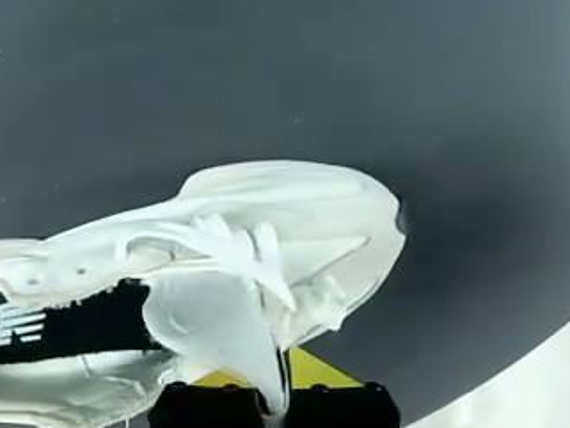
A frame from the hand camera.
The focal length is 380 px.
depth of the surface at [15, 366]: 0.160 meters
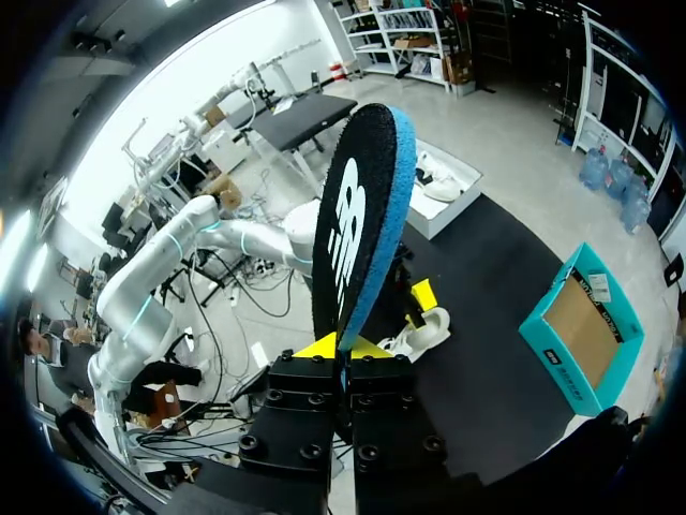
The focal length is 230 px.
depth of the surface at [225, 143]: 2.891 meters
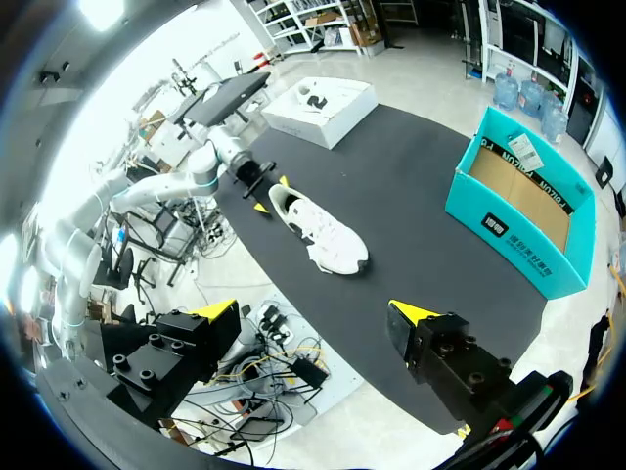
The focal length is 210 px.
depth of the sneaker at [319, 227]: 0.441 meters
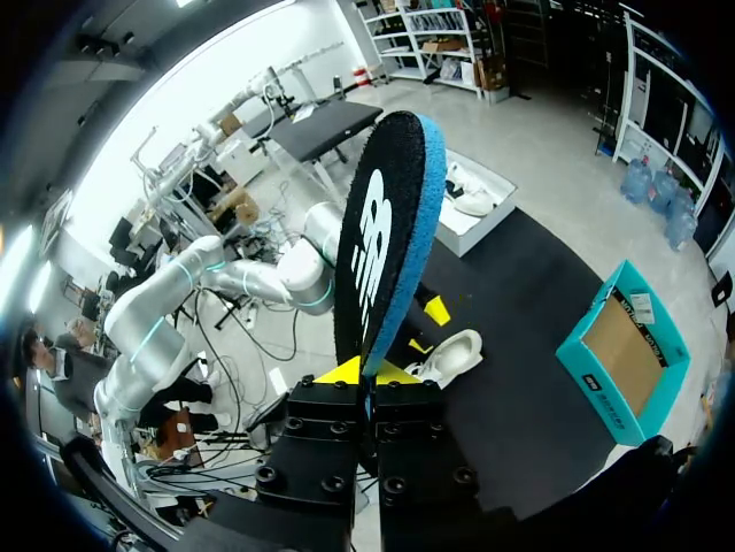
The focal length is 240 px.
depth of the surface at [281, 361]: 1.569 meters
